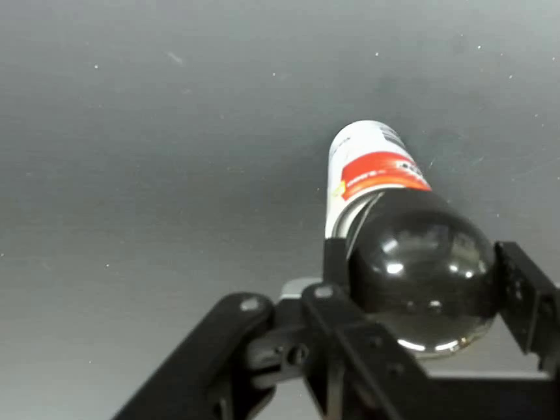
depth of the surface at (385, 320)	14.5 centimeters
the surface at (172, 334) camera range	40.6 centimeters
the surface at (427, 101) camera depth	31.2 centimeters
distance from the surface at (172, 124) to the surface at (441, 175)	19.1 centimeters
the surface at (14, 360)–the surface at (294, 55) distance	34.8 centimeters
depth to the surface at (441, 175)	33.0 centimeters
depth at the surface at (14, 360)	43.3 centimeters
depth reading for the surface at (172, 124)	33.9 centimeters
